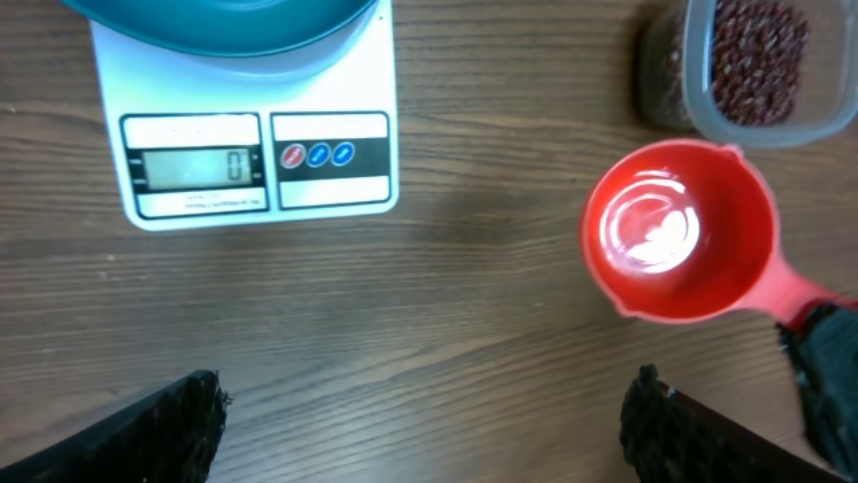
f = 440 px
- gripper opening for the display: 2.0 cm
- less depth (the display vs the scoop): The scoop
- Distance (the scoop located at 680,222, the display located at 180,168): 24.3 cm
